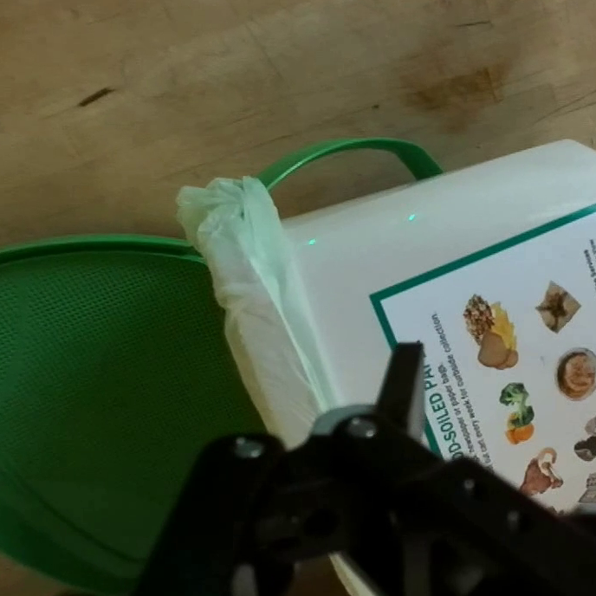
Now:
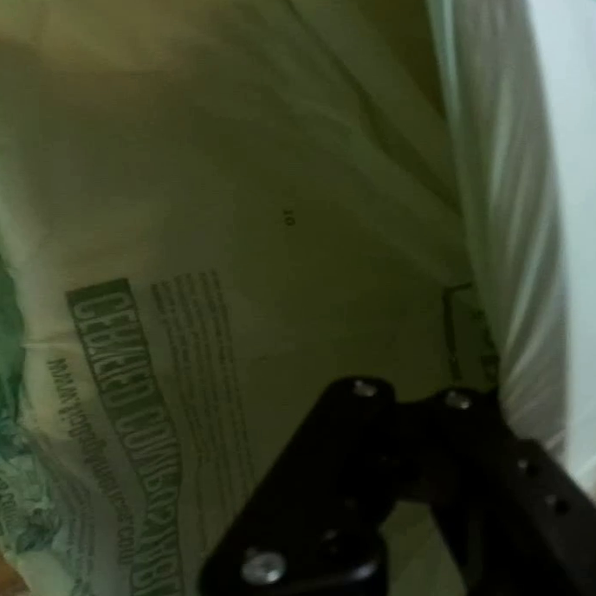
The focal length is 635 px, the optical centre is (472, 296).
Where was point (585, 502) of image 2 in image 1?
on the gripper
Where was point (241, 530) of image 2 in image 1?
on the gripper
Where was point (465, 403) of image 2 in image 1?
on the gripper
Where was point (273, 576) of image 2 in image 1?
on the gripper
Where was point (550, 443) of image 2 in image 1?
on the gripper
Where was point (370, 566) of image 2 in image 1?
on the gripper
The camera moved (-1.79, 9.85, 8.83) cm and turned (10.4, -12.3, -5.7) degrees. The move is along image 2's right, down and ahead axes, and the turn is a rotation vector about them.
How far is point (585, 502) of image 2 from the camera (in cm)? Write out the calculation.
Match in image 1: it moves with the camera, so can't triangulate
Estimated depth ≈ 8.9 cm
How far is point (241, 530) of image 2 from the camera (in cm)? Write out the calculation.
Match in image 1: it moves with the camera, so can't triangulate
Estimated depth ≈ 8.9 cm
